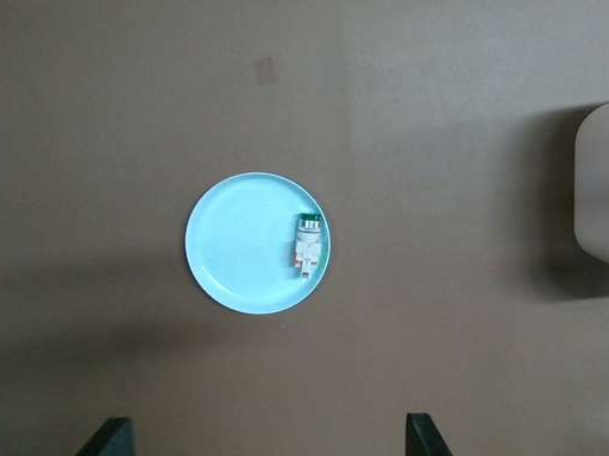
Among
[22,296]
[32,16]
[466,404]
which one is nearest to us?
[32,16]

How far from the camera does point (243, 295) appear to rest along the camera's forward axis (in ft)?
1.99

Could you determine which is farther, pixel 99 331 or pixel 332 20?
pixel 99 331

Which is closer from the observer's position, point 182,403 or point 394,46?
point 394,46

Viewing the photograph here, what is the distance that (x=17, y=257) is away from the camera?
1.941 ft

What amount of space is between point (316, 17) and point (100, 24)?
25.7cm

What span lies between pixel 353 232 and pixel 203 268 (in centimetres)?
20.0

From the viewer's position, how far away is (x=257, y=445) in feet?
2.11

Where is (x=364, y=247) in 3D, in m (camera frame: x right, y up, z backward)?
(0.078, -0.026, -0.604)

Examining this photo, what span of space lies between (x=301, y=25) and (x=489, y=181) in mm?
303

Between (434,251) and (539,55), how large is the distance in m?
0.27

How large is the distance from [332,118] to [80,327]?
432 millimetres

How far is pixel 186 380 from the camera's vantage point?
625 mm

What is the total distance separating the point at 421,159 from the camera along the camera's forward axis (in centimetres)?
58.9

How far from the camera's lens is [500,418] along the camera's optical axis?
647 mm

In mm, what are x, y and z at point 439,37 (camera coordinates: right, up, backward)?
(162, 230, -567)

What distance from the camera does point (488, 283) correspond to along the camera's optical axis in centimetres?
61.6

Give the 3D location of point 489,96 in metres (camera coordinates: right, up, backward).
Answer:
(0.229, 0.162, -0.579)

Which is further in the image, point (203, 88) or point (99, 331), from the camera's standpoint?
point (99, 331)

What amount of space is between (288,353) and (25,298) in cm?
35.8

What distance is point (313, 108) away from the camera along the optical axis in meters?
0.57

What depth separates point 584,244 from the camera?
585 mm

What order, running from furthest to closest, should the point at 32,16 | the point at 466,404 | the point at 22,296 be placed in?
the point at 466,404 → the point at 22,296 → the point at 32,16
